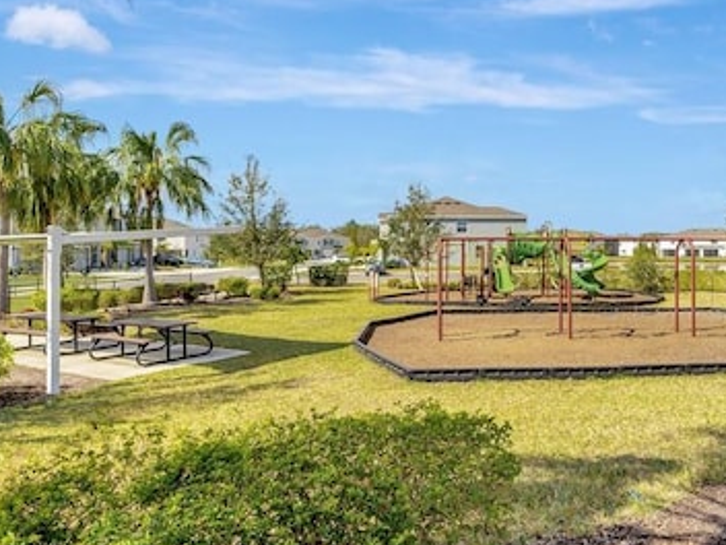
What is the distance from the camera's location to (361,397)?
9.61 meters

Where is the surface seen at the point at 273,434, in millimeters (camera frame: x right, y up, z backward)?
(-513, -973, -4362)

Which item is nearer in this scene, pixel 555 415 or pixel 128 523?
pixel 128 523

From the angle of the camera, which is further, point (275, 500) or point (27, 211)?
point (27, 211)

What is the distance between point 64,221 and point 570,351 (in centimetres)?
1701

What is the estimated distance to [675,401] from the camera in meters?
8.49

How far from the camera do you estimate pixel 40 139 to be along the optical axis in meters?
20.4

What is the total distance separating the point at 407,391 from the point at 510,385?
1504 millimetres

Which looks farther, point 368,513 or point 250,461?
point 250,461

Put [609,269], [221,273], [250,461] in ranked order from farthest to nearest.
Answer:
[221,273]
[609,269]
[250,461]

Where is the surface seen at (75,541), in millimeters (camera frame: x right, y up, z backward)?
(-1118, -1071, -3029)

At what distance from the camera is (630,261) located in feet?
94.4

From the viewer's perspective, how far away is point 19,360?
14.5 metres

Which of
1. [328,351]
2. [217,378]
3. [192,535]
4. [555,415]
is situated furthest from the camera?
[328,351]

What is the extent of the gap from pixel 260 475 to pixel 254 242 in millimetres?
28713

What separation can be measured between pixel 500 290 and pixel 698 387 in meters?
11.9

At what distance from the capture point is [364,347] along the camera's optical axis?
43.4ft

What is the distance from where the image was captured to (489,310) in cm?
2078

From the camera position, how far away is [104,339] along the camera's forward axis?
1591 centimetres

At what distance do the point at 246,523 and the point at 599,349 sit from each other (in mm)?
10884

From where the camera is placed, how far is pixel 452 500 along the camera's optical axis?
339 cm

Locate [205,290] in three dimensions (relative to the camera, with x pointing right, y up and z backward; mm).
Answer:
(-6323, -711, -30356)

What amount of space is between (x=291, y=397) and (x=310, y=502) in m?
6.88
